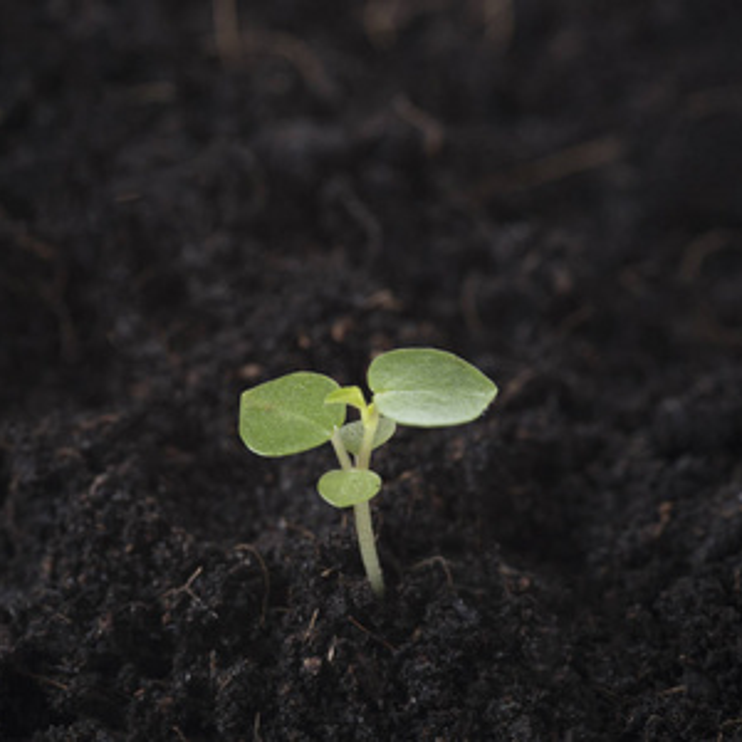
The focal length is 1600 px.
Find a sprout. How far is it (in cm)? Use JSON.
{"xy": [377, 421], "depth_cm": 23.7}
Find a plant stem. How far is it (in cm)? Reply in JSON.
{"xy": [367, 505], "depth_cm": 24.2}
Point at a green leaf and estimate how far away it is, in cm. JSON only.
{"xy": [429, 389], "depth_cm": 23.3}
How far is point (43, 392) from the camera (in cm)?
31.0
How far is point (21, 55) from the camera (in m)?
0.354
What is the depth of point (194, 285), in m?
0.320
